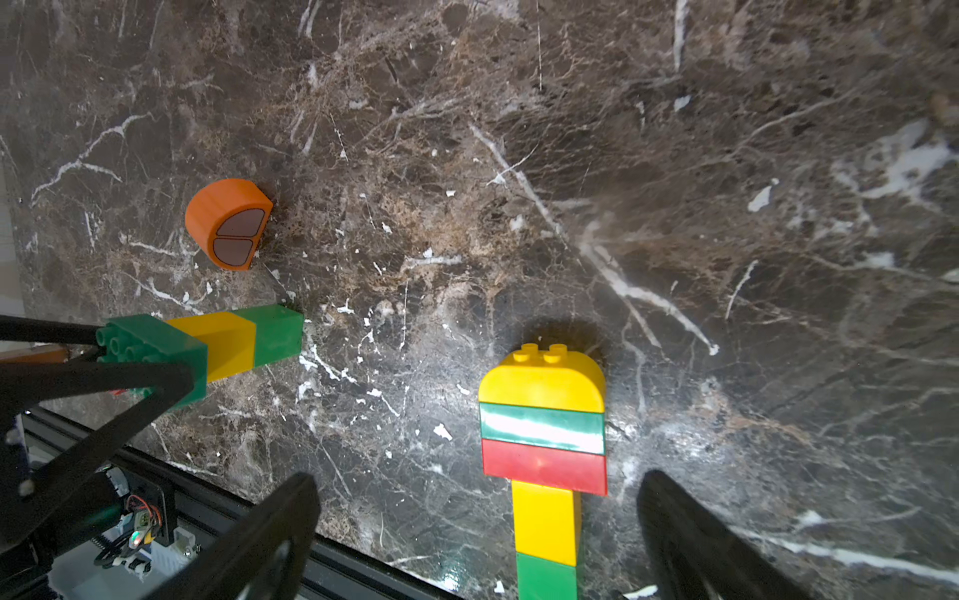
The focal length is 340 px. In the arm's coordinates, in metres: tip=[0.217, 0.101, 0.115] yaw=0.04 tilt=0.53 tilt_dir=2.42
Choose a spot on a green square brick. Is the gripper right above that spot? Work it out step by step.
Green square brick: pixel (277, 321)
Spot straight below the gripper: (540, 392)
Offset right in the image ≈ -0.201 m
Offset up in the image ≈ 0.016 m
Image right, in the arm's axes = (cos(yaw), sin(yaw)) = (cos(0.04), sin(0.04)) = (0.999, 0.040)
Image up, in the arm's axes = (-sin(yaw), cos(yaw)) = (-0.040, 0.999)
Move = offset right × image right + offset up × image up = -0.201 × (0.999, 0.040) + 0.016 × (-0.040, 0.999) = (-0.201, 0.008) m
New position = tip + move = (0.217, 0.101) + (-0.201, 0.008) = (0.016, 0.109) m
Length of the move = √((-0.201)² + 0.008²) = 0.201 m
Lined up (within 0.02 m)? 0.201 ≥ 0.02, so no
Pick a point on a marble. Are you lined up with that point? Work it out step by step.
Marble: pixel (664, 186)
Spot straight below the gripper: (540, 392)
Offset right in the image ≈ 0.051 m
Offset up in the image ≈ 0.095 m
Image right, in the arm's axes = (cos(yaw), sin(yaw)) = (cos(0.04), sin(0.04)) = (0.999, 0.040)
Image up, in the arm's axes = (-sin(yaw), cos(yaw)) = (-0.040, 0.999)
Move = offset right × image right + offset up × image up = 0.051 × (0.999, 0.040) + 0.095 × (-0.040, 0.999) = (0.047, 0.097) m
New position = tip + move = (0.217, 0.101) + (0.047, 0.097) = (0.264, 0.198) m
Length of the move = √(0.047² + 0.097²) = 0.108 m
Lined up (within 0.02 m)? 0.108 ≥ 0.02, so no
